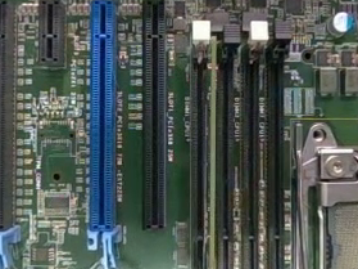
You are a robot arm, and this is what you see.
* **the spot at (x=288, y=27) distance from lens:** 7 inches.
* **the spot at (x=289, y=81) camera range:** 8 inches.
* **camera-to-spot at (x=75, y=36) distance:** 8 inches.
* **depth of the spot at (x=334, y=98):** 8 inches.
